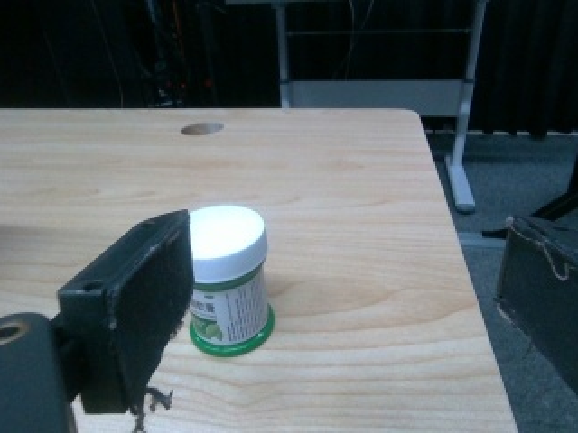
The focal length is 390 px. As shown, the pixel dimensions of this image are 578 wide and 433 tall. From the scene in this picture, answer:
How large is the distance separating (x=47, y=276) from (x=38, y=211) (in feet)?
0.308

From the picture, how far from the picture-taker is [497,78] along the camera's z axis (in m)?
1.764

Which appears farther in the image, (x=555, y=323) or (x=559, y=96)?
(x=559, y=96)

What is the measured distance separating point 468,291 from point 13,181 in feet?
1.245

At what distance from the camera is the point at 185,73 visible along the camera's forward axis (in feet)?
5.674

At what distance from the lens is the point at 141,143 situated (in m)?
0.430

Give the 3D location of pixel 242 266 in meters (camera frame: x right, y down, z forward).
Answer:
(-0.018, 0.019, 0.153)

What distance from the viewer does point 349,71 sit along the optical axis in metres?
1.723

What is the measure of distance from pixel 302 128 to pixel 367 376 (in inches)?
12.91

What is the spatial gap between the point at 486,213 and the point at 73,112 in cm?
126.9

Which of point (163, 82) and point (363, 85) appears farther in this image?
point (163, 82)

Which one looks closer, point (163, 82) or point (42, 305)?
point (42, 305)

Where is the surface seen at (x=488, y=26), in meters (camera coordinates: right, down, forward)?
(0.867, -0.828, 1.656)

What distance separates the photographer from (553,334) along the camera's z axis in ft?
0.241

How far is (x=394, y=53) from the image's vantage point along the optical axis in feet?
5.490

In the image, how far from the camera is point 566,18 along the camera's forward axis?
1607 mm

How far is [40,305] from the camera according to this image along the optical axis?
21.1 cm
